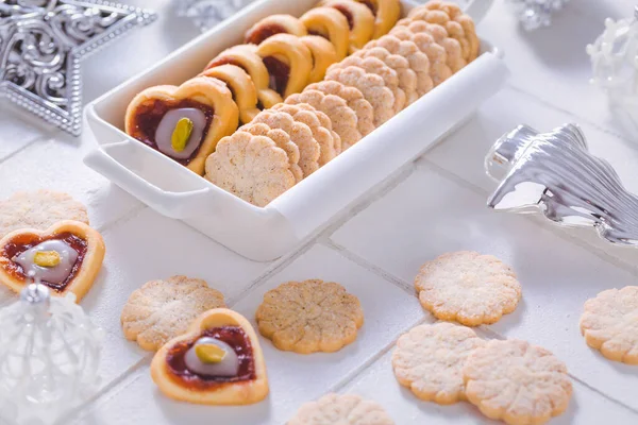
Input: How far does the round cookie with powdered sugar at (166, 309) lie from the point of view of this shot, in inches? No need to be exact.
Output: ~28 in
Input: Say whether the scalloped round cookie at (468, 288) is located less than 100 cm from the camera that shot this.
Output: yes
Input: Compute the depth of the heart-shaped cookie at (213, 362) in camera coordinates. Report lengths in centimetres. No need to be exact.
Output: ~68 cm
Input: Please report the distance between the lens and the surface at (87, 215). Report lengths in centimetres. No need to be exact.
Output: ~79 cm
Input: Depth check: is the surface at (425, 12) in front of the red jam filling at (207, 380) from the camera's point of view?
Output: no
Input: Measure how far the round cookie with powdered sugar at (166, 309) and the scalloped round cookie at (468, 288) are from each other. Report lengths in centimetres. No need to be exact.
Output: ~15 cm
